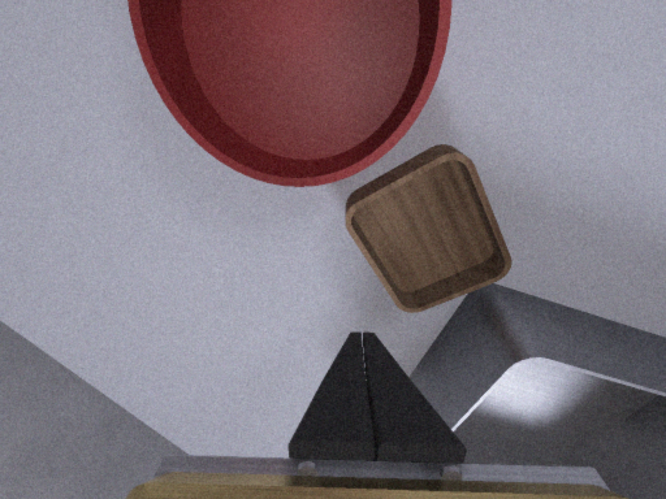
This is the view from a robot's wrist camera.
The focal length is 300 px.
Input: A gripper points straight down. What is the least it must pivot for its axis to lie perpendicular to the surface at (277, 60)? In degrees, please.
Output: Approximately 0°
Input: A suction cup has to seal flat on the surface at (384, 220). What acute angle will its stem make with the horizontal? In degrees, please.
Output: Approximately 90°
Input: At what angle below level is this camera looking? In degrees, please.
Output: Approximately 60°
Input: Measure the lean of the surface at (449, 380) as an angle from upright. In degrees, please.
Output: Approximately 0°
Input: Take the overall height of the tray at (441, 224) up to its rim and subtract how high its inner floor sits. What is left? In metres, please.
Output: Approximately 0.015 m
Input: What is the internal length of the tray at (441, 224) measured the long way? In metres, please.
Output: Approximately 0.065 m
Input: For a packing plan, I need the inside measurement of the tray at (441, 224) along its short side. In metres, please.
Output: Approximately 0.053 m
